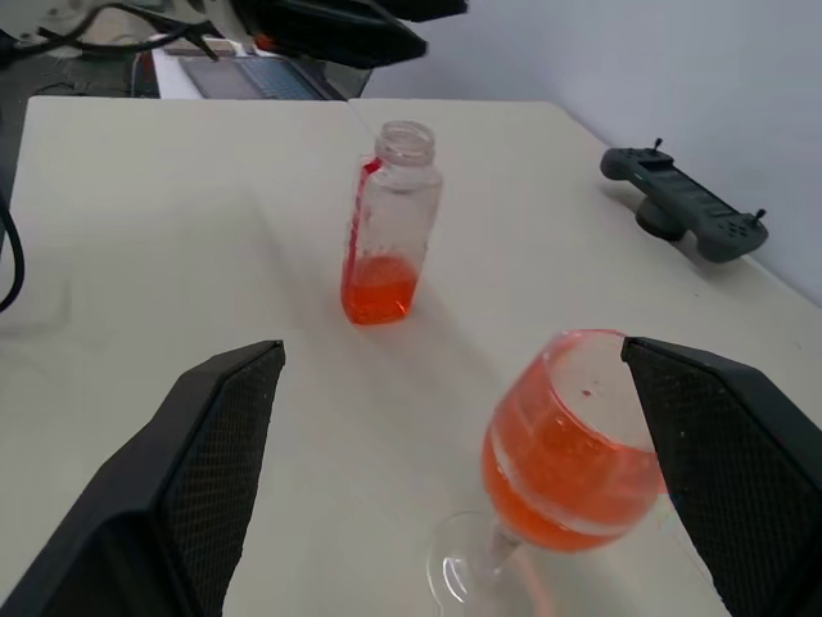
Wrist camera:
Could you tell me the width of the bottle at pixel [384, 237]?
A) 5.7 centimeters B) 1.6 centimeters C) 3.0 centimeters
A
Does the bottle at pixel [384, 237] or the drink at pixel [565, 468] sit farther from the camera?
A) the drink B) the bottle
B
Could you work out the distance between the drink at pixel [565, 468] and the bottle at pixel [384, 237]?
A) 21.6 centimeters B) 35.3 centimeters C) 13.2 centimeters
A
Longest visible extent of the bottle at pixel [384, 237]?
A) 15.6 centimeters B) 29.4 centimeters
A
